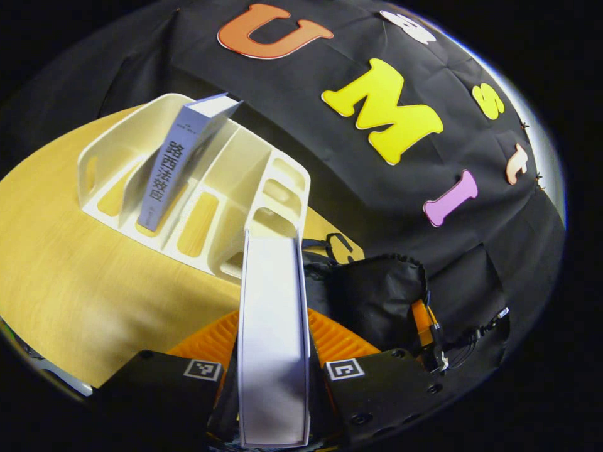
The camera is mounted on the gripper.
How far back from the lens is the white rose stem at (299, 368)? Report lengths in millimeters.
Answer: Not in view.
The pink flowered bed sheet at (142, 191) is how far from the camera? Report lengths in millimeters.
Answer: Not visible.
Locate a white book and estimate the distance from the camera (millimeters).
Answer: (272, 326), 99 millimeters
